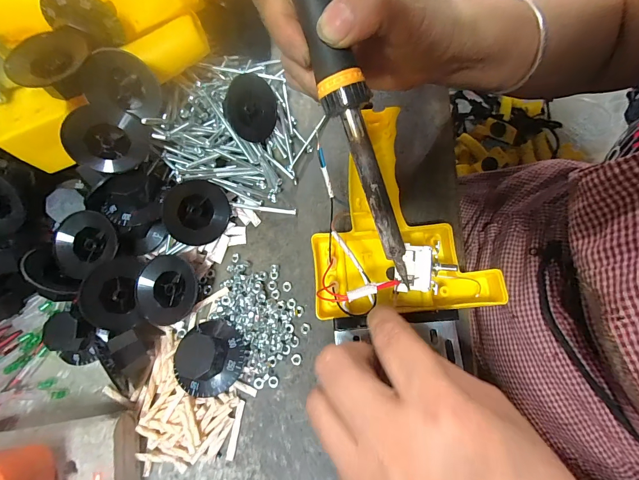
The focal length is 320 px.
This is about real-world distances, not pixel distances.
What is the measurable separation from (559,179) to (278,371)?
0.385 m

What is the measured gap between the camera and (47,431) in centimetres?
20.2

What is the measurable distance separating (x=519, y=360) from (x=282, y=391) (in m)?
0.246

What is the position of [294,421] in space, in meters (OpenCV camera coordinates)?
(-0.017, 0.122, 0.215)

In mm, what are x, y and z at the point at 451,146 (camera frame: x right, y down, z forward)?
(115, -81, 278)

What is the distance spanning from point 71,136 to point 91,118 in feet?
0.059

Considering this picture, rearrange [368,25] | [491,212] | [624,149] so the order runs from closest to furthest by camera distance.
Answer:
[368,25] < [624,149] < [491,212]

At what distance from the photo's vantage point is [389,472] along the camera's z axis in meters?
0.111

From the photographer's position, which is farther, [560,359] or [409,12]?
[560,359]

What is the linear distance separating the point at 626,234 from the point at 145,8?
14.08 inches

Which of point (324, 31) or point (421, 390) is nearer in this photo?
point (421, 390)

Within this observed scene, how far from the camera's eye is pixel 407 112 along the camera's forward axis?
0.288 meters

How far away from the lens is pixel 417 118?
28.5 cm

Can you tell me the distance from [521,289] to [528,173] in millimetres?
176

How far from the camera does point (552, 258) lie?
31.7cm

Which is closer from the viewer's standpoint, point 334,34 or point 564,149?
point 334,34

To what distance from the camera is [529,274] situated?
31.9cm

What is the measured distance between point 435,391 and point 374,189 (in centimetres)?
10.1

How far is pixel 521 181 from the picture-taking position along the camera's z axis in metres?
0.403

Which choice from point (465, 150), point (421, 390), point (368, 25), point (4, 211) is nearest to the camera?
point (421, 390)

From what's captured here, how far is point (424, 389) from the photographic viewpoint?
0.392ft

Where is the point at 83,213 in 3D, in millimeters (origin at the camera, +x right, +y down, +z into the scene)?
(-173, -20, 235)

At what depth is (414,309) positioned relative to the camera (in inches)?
8.61
